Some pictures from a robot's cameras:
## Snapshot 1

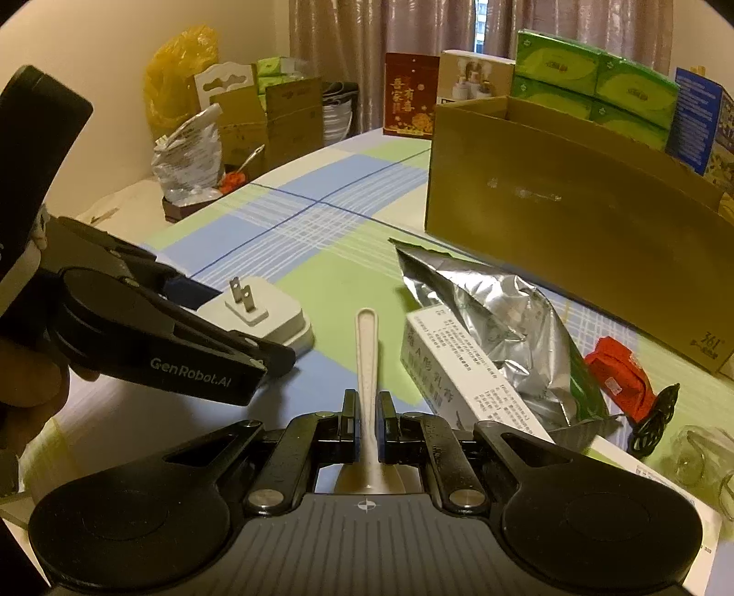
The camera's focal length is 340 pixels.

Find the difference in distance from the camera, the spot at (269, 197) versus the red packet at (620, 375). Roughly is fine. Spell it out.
two hundred sixteen millimetres
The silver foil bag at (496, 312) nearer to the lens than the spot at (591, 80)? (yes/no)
yes
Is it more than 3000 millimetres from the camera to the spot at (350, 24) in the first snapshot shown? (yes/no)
no
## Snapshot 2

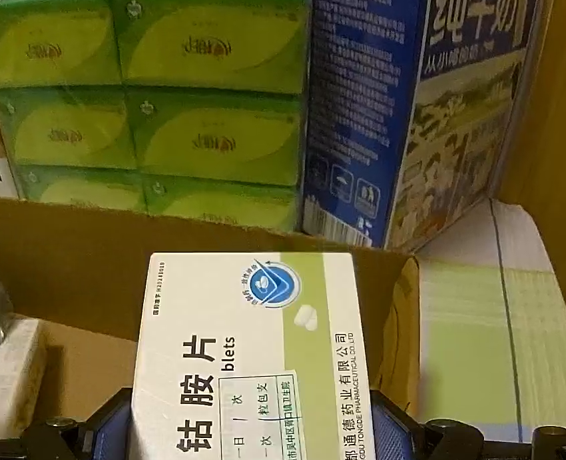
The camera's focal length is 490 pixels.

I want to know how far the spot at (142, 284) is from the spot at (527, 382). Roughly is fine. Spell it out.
three hundred eight millimetres
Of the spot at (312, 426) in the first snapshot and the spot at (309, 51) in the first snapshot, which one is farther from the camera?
the spot at (309, 51) in the first snapshot
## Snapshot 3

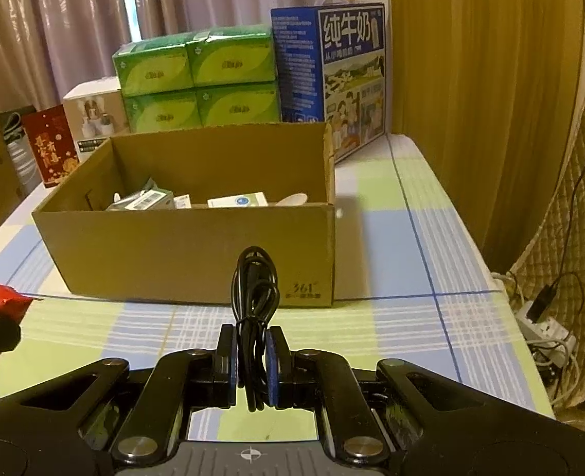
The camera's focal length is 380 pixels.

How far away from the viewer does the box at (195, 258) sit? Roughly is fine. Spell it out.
three hundred eighty-five millimetres
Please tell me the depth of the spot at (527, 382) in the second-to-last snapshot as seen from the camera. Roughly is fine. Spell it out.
three hundred fifty-seven millimetres
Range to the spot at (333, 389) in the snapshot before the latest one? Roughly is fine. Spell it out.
one hundred twenty-seven millimetres
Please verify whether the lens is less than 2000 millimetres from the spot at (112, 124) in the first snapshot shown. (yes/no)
yes
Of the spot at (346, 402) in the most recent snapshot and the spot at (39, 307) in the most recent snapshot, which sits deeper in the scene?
the spot at (39, 307) in the most recent snapshot
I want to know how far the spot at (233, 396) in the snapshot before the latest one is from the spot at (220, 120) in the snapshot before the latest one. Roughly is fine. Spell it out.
two hundred seventy-six millimetres
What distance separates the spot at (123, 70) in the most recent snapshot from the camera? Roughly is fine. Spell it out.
five hundred sixty-four millimetres
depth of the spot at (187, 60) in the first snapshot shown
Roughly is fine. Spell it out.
one thousand millimetres
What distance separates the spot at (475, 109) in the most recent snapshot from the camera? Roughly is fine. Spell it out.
seven hundred fifty-five millimetres
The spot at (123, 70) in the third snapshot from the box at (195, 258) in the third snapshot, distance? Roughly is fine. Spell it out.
three hundred ninety-eight millimetres
